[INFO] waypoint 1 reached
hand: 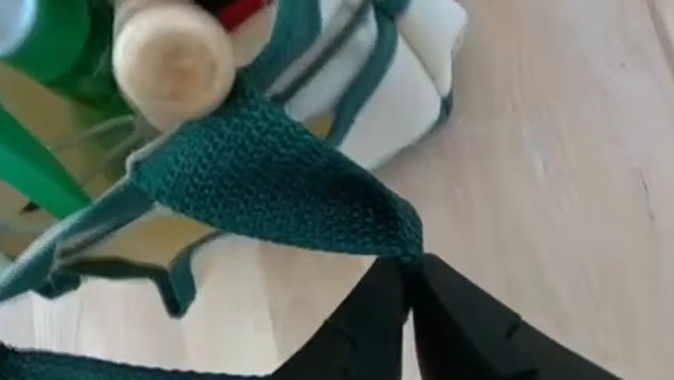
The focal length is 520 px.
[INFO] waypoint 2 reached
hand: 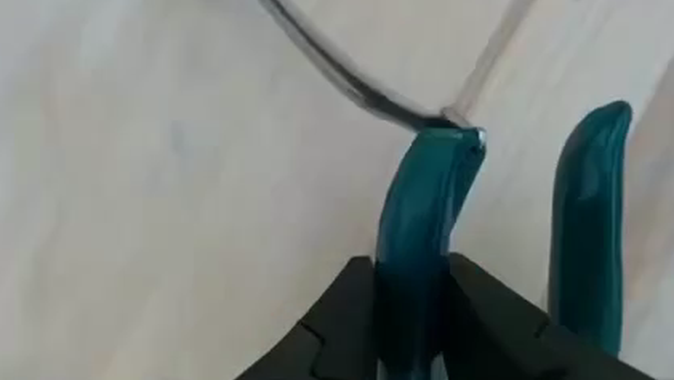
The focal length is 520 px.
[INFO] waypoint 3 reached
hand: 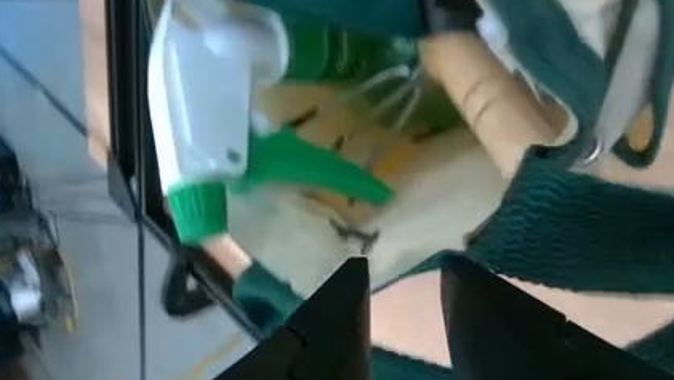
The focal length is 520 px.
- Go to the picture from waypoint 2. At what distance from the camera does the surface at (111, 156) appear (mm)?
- Looks like 141 millimetres.
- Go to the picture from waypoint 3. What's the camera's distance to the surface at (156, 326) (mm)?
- About 2876 millimetres.
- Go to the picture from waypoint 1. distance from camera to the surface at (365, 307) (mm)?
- About 80 millimetres from the camera.
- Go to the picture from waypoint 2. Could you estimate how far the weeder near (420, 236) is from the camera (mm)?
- That's 92 millimetres.
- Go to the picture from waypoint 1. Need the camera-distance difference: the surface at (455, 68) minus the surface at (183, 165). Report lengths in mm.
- The gap is 120 millimetres.
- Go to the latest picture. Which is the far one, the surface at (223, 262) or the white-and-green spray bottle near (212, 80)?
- the surface at (223, 262)
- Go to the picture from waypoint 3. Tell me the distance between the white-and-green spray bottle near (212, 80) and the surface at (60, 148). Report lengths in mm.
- Best guess: 3473 millimetres.
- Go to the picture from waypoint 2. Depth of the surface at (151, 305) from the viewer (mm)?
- Estimated at 139 millimetres.
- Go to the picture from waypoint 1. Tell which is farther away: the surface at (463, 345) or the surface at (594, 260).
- the surface at (594, 260)
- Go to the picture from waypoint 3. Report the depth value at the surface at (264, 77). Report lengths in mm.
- It's about 149 millimetres away.
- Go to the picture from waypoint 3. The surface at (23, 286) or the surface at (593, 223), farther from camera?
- I'd go with the surface at (23, 286).
